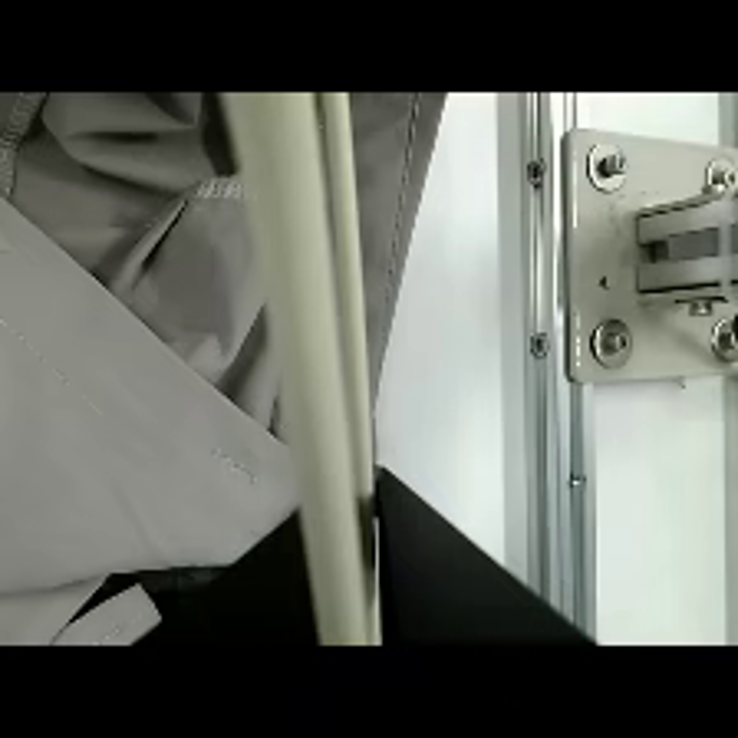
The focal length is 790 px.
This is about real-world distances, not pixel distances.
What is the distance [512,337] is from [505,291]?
0.061 ft

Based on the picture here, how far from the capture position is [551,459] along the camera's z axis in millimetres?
326

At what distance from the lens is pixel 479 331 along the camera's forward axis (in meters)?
0.312

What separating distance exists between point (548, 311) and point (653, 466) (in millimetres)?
95

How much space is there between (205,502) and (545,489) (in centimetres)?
14.3

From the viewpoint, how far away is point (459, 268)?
307 millimetres

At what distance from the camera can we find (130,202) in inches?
10.14

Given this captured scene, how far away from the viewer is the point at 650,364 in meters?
0.332

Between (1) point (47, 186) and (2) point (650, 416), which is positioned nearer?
(1) point (47, 186)

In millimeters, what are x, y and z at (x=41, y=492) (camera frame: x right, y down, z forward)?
(-92, 34, 241)

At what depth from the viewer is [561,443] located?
1.072ft

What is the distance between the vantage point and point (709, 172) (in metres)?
0.338

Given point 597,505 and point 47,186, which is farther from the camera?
point 597,505

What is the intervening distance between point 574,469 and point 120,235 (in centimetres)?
20.2

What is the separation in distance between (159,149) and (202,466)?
4.12 inches

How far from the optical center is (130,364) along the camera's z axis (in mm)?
253

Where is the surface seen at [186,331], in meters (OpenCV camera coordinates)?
(-0.052, -0.017, 0.262)

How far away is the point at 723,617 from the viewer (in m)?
0.381

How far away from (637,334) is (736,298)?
4.7cm

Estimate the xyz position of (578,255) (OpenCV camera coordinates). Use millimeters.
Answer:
(93, -50, 316)
